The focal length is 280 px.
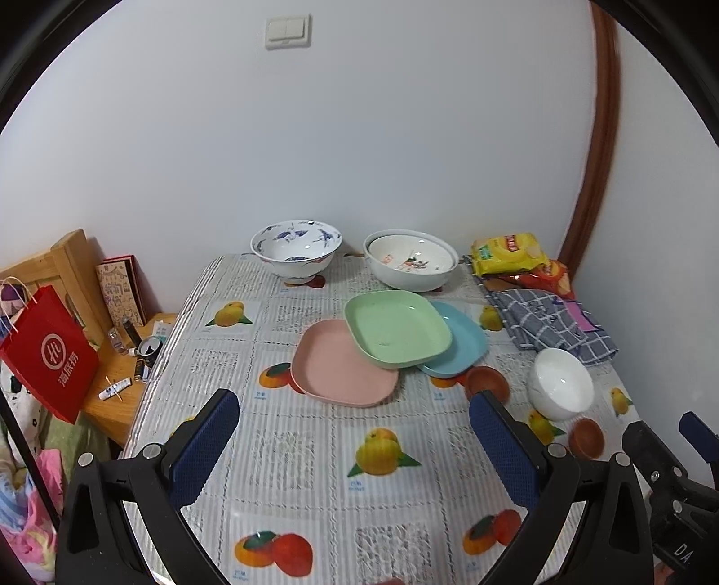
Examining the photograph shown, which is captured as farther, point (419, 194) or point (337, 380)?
point (419, 194)

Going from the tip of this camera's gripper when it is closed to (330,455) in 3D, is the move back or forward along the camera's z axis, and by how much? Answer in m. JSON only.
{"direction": "forward", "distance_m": 0.161}

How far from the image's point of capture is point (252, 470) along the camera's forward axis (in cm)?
26.7

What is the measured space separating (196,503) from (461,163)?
0.755 metres

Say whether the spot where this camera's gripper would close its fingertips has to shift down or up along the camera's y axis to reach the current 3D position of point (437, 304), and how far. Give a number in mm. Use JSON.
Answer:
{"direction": "up", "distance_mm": 49}

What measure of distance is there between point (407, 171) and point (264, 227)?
34.2 cm

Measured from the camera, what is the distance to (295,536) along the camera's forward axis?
21.3 centimetres

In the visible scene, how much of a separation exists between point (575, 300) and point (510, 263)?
0.666 feet

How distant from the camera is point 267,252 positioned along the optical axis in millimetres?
549

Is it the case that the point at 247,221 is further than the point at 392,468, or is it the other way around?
the point at 247,221

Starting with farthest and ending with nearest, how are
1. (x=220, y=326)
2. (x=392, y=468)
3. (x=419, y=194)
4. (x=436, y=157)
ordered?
1. (x=419, y=194)
2. (x=436, y=157)
3. (x=220, y=326)
4. (x=392, y=468)

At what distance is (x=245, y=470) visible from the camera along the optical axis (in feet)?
0.865

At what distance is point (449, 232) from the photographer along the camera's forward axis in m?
0.631

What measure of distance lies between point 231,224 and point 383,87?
45.3cm

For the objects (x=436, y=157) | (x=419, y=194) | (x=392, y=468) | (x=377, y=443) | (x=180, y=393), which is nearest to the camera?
(x=392, y=468)

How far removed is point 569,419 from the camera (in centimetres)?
28.9

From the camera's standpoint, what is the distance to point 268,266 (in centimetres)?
48.8

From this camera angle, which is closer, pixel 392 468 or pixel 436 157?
pixel 392 468

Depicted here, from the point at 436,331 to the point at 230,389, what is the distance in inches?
12.07

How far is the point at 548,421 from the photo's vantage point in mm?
322

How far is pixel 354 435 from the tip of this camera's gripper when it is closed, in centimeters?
21.6

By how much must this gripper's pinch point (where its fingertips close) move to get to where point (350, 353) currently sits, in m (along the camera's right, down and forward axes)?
(-0.007, 0.024, 0.272)

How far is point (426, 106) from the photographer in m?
0.441

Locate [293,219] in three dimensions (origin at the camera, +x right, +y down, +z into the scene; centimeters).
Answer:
(-14.0, -21.0, 58.9)

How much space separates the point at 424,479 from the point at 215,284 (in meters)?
0.514

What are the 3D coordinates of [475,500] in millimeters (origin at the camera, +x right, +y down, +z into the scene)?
(140, 219, 246)

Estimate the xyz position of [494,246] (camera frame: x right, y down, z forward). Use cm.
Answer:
(32.1, -15.3, 56.7)
